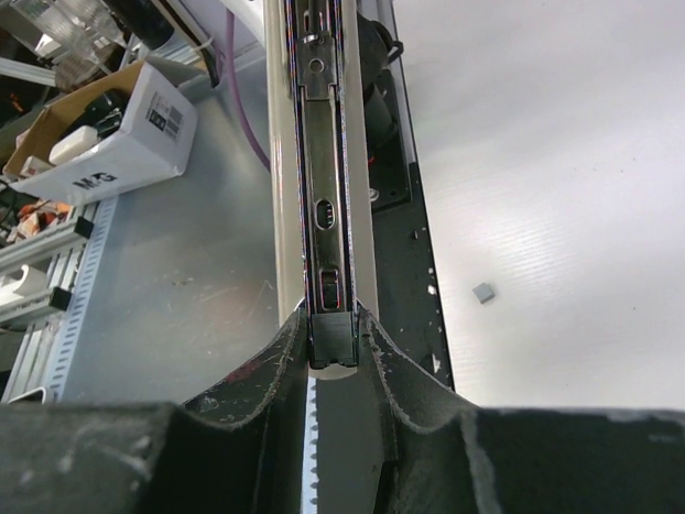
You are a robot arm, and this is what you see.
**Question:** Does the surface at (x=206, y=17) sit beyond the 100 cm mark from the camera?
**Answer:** Nope.

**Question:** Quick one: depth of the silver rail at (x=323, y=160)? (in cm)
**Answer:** 13.7 cm.

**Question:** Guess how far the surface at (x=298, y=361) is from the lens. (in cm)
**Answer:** 9.8 cm.

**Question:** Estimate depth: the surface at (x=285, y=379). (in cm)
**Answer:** 8.9 cm.

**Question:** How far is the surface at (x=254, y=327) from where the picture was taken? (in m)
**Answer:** 0.432 m.

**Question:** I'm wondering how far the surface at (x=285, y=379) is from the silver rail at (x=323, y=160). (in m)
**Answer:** 0.074 m.

